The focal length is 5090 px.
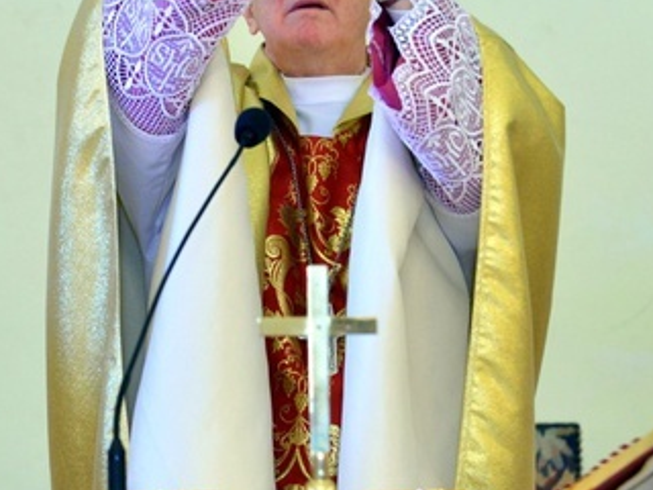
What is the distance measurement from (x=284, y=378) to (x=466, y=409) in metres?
0.45

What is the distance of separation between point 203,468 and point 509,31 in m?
3.57

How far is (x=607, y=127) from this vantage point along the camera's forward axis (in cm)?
1070

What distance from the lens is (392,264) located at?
297 inches

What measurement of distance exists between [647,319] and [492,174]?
10.0 feet

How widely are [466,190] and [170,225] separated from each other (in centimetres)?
46

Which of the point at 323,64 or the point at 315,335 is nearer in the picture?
the point at 315,335

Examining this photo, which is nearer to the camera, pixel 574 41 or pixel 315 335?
pixel 315 335

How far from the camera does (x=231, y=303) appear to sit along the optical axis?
24.3ft

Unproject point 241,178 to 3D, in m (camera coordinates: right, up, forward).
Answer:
(-0.13, 0.10, 7.62)

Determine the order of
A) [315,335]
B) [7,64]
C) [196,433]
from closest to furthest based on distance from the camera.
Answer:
[315,335] → [196,433] → [7,64]

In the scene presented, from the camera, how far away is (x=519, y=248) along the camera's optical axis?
7556 mm

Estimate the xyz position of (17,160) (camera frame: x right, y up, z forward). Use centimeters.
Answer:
(-65, 18, 1065)

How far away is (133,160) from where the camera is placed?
776 cm

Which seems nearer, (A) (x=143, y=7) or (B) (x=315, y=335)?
(B) (x=315, y=335)

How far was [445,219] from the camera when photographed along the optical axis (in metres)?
7.93

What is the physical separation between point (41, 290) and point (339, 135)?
241cm

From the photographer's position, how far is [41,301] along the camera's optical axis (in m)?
10.6

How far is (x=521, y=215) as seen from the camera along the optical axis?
7.74 meters

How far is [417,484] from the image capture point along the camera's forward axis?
7409 mm

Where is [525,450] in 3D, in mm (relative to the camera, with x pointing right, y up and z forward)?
(291, -300, 7447)

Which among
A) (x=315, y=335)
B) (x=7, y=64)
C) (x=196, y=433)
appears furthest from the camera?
(x=7, y=64)

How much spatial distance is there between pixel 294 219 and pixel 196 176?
0.53 meters
